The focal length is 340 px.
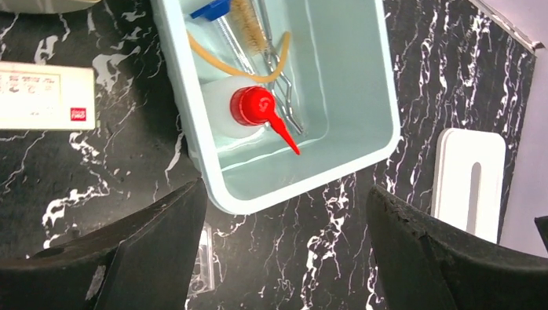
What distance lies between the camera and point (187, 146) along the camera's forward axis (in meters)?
0.40

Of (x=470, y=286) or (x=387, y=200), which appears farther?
(x=387, y=200)

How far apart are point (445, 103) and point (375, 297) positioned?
37.2cm

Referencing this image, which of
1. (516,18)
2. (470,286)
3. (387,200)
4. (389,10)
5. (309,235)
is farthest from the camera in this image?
(516,18)

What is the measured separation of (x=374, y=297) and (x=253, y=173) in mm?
367

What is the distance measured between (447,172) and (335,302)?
31.4cm

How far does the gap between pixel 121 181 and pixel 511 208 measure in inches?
32.49

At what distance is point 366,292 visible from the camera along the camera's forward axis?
55.8 cm

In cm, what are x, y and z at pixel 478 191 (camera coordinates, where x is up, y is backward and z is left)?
(-7.3, -66.7, -41.5)

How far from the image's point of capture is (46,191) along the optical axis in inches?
13.21

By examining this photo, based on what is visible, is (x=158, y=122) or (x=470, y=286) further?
(x=158, y=122)

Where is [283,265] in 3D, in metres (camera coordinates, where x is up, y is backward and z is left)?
(-0.154, -0.475, -0.014)

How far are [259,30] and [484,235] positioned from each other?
24.81 inches

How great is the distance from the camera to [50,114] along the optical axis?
301 mm

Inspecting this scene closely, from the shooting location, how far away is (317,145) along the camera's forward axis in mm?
409

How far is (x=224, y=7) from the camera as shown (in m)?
0.36

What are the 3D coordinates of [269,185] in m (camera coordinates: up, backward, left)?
(-0.027, -0.304, 0.003)

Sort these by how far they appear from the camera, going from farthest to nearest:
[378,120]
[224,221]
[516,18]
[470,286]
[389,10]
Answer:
[516,18]
[389,10]
[224,221]
[378,120]
[470,286]

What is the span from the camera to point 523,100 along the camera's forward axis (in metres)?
0.76

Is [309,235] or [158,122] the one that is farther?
[309,235]

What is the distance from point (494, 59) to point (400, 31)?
0.29 m

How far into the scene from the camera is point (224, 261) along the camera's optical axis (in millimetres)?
432

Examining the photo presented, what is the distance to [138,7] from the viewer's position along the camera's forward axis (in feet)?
1.17
